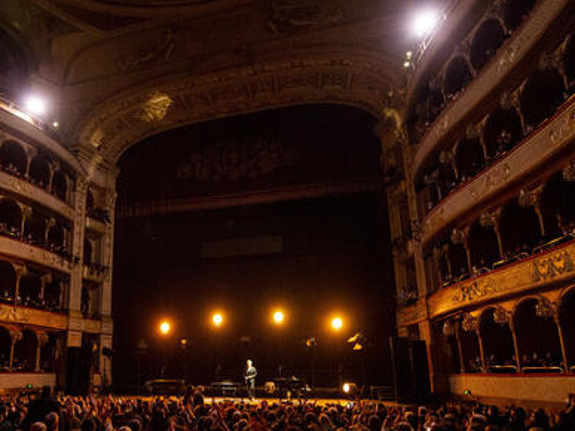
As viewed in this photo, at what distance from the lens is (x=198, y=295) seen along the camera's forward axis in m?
28.2

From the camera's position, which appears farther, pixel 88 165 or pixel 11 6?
pixel 88 165

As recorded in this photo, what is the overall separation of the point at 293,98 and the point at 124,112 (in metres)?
9.96

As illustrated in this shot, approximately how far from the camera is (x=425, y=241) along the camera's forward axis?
68.8 ft

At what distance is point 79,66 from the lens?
26767 millimetres

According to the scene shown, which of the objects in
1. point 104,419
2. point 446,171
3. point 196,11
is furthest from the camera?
point 196,11

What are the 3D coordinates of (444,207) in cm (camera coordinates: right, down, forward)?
(566, -23, 1872)

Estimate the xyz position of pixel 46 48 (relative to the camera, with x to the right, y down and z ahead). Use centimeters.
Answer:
(-1327, -919, 2554)

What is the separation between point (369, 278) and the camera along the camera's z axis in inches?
1032

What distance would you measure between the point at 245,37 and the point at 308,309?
14.9 m

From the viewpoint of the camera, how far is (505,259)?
1574 centimetres

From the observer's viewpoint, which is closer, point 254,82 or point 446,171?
point 446,171

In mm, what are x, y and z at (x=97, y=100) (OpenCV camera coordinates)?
(-11227, -6764, 27469)

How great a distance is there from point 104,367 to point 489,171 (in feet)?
70.1

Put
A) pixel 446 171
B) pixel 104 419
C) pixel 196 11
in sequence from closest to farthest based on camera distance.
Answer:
pixel 104 419
pixel 446 171
pixel 196 11

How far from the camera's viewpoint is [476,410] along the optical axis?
11534 mm

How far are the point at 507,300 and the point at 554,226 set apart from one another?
8.69 feet

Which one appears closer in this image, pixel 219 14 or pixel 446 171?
pixel 446 171

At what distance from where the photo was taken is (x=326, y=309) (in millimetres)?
26347

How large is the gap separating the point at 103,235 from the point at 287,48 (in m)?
15.1

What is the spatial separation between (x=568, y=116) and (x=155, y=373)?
77.9 feet

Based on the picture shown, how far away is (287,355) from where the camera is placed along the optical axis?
85.7ft

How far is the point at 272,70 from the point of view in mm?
26380
